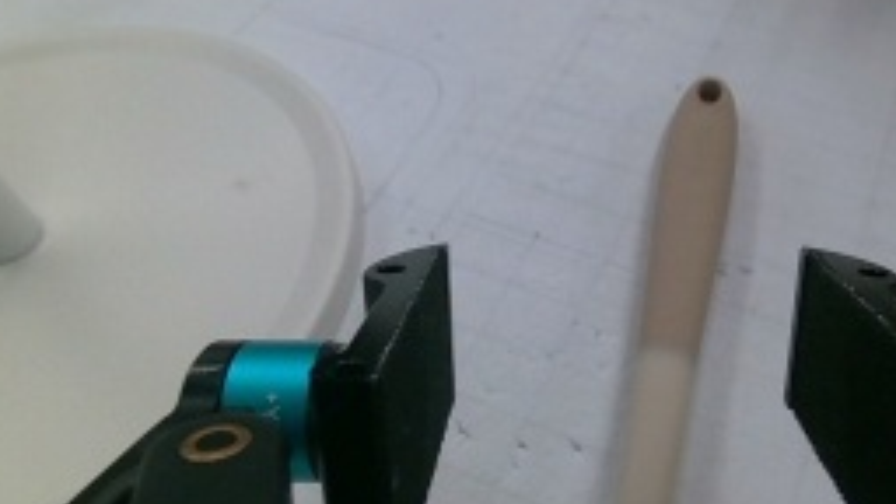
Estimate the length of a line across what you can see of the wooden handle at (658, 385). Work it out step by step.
Physical span ~ 1.5 cm
Edge pixels: (635, 382), (691, 390)
Apparent span = sqrt((691 - 635)**2 + (390 - 382)**2) = 57 px
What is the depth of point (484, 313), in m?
0.226
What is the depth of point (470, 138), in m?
0.271
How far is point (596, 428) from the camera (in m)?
0.204
